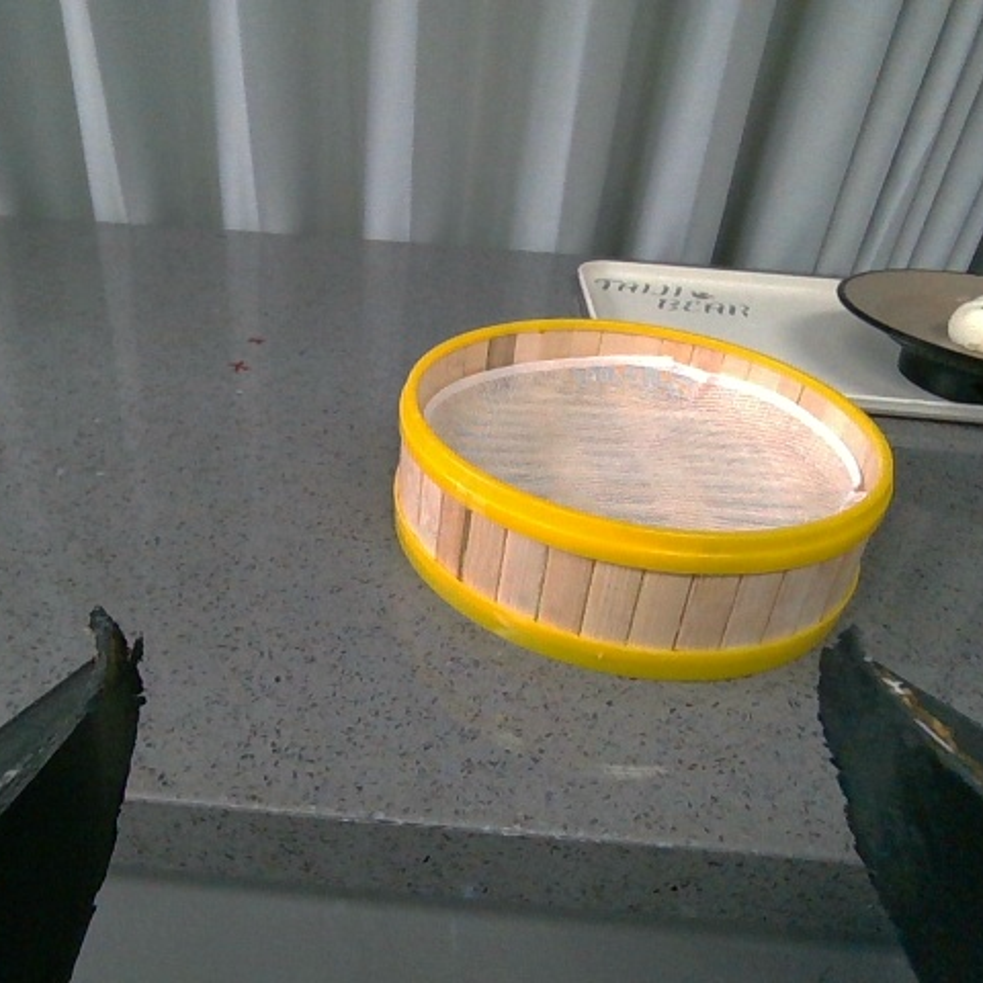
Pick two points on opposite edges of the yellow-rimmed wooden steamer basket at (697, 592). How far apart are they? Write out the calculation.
True span ≈ 18.2 cm
Edges: (402, 453), (862, 545)
Span in the image = √((862 - 402)² + (545 - 453)²) = 469 px
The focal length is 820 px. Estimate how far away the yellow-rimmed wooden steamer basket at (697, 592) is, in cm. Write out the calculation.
Distance = focal length · true span / span in the image = 820 · 18.2 / 469 = 31.8 cm
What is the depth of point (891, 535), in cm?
41.1
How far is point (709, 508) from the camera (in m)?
0.372
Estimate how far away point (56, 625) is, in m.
0.325
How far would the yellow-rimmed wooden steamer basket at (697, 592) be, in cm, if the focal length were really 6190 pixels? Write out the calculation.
Distance = focal length · true span / span in the image = 6190 · 18.2 / 469 = 240.2 cm
